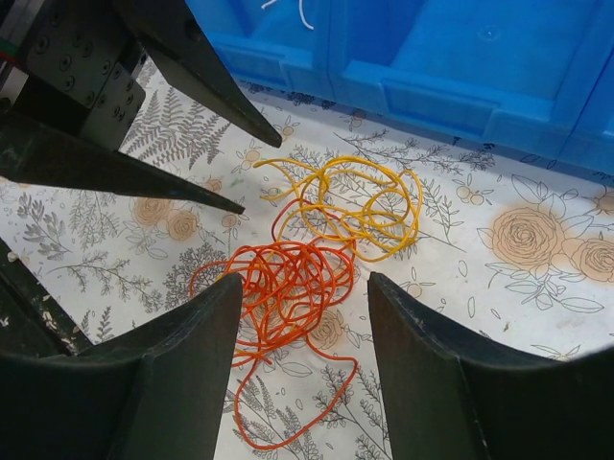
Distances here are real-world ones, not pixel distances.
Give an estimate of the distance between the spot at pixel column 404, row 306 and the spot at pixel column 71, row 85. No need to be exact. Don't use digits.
fifteen centimetres
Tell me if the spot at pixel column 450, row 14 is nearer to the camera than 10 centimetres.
no
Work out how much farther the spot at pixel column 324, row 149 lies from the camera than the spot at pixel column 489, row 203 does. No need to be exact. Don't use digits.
five centimetres
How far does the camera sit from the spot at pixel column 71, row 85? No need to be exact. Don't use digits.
fourteen centimetres
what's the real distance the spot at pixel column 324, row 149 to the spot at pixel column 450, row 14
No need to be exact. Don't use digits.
sixteen centimetres
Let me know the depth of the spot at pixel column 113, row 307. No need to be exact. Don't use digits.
thirty centimetres
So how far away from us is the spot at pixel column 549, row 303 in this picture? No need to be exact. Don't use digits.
twenty-two centimetres
